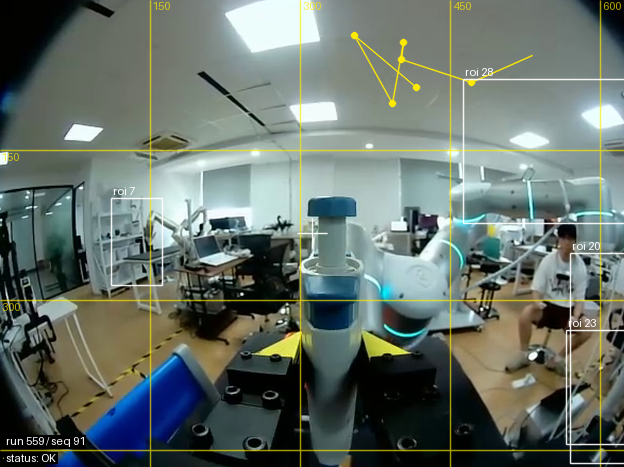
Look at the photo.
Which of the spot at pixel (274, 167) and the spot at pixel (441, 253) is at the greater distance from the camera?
The spot at pixel (274, 167)

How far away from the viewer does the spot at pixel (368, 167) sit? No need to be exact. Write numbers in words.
Five hundred four centimetres

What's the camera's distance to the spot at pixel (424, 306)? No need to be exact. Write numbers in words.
Twenty-seven centimetres

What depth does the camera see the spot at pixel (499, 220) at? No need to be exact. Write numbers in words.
Four hundred eight centimetres

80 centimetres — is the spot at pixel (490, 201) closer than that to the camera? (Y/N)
Y

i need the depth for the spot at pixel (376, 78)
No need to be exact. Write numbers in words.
One hundred ninety-one centimetres

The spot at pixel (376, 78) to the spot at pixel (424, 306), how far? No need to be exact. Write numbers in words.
Two hundred forty-six centimetres

